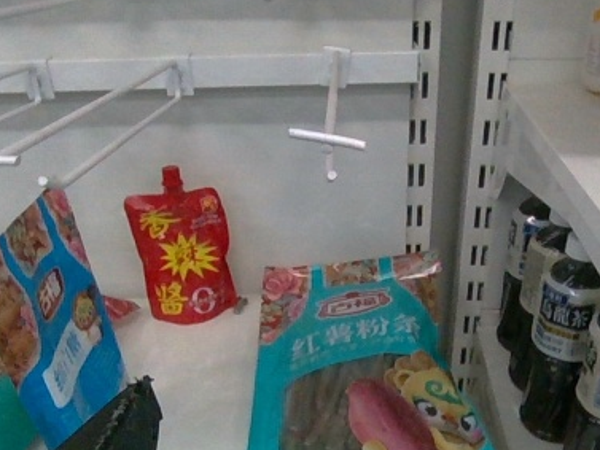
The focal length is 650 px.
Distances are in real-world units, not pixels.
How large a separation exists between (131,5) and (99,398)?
355mm

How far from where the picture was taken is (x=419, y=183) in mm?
706

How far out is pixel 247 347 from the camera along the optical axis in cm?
66.8

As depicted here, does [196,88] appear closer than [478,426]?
No

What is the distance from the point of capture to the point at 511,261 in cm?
67.8

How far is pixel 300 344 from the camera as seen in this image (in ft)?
2.025

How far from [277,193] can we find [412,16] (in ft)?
0.751

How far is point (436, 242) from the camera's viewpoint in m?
0.748

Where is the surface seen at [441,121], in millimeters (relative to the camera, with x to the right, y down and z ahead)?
(152, -111, 684)

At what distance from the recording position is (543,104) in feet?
1.855

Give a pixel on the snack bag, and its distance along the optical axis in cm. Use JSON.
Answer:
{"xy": [370, 425], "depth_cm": 48.4}

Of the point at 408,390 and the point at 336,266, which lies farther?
the point at 336,266

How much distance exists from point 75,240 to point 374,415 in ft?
0.876

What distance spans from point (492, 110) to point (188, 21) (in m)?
0.313

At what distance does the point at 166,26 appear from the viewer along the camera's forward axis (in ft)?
2.043

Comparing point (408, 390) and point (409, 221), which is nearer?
point (408, 390)

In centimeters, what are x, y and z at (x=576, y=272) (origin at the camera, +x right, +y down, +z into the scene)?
(23.3, 4.0, 51.9)

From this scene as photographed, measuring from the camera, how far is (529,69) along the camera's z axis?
0.635 meters
